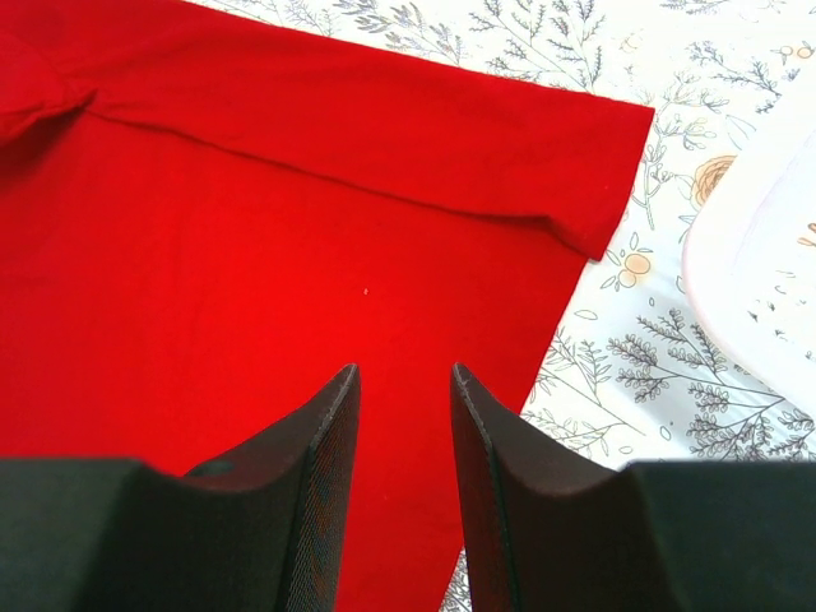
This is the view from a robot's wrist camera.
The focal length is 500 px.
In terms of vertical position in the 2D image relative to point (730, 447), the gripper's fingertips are further up.
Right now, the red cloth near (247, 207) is 211 millimeters from the gripper tips.
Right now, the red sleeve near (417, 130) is 200 millimeters from the gripper tips.
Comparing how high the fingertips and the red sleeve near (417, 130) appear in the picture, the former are lower.
